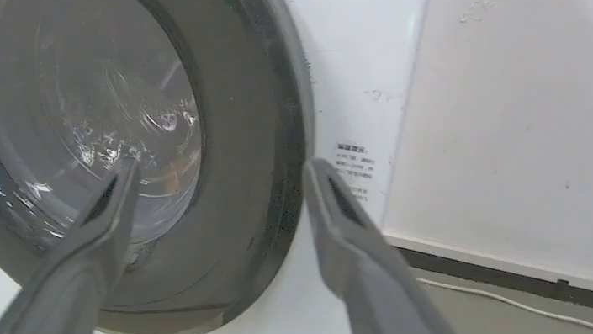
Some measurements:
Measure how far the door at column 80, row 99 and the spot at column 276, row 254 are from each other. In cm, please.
27.6 cm.
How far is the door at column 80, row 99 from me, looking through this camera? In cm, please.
41.7 cm.
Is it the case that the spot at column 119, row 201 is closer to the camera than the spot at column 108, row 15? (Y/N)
Y.
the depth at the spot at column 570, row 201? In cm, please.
86.6 cm.
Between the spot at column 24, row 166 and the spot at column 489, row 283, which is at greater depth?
The spot at column 489, row 283.
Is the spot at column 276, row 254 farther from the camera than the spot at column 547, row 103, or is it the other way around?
The spot at column 547, row 103.
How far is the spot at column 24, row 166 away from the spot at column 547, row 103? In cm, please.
85.5 cm.
